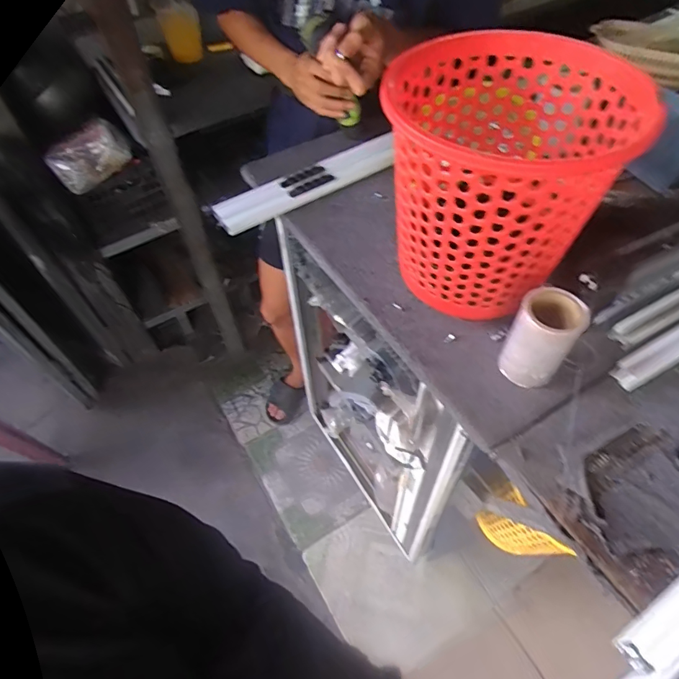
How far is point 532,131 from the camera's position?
57.0 cm

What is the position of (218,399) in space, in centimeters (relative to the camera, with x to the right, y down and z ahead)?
(-41.8, 20.7, 160.7)

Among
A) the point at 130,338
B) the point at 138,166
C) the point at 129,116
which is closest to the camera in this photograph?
the point at 129,116

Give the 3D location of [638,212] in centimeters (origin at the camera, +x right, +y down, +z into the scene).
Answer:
(43.2, -18.3, 67.1)

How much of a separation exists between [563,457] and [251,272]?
4.395 feet

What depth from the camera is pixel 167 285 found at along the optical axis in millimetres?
1462

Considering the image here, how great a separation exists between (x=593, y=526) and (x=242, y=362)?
135.2cm

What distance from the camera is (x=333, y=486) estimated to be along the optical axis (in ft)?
4.79

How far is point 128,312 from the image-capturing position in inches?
54.64

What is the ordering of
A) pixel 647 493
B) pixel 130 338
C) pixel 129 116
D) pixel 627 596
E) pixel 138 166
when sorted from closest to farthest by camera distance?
pixel 627 596, pixel 647 493, pixel 129 116, pixel 138 166, pixel 130 338

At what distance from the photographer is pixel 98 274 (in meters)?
1.25

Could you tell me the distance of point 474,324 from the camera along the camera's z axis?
0.58m

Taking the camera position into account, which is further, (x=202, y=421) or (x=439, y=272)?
(x=202, y=421)

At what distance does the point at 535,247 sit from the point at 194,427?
1.33 meters

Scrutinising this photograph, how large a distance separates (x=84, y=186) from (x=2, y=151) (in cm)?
18.9

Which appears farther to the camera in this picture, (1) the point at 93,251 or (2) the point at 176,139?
(1) the point at 93,251

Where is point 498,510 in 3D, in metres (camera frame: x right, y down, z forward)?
(0.244, 0.264, 0.716)

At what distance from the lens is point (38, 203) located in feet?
3.32

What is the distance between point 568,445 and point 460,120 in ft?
1.32

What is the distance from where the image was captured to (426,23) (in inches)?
29.99

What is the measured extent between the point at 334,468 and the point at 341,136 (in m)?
1.02

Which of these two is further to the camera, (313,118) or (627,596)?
(313,118)

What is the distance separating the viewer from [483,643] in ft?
3.98
